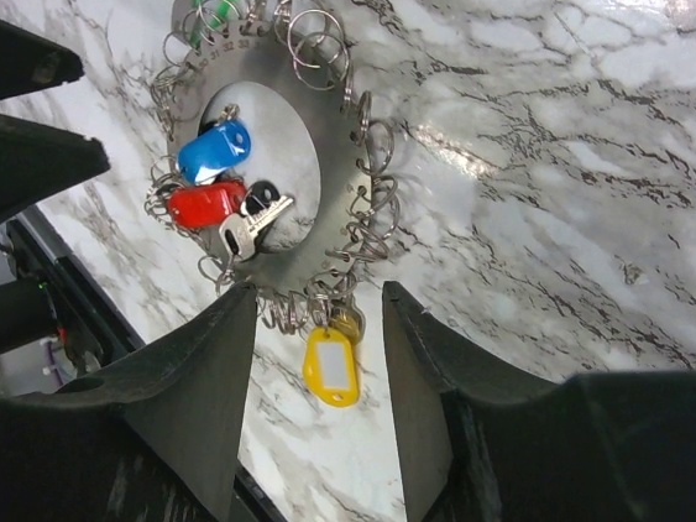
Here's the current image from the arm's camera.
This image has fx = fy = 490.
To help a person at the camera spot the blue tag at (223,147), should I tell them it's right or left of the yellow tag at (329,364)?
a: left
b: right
a

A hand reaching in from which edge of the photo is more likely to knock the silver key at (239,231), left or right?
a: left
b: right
a

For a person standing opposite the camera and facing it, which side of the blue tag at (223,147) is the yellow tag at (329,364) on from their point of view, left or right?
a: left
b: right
a

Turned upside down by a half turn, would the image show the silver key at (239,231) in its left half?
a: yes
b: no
b

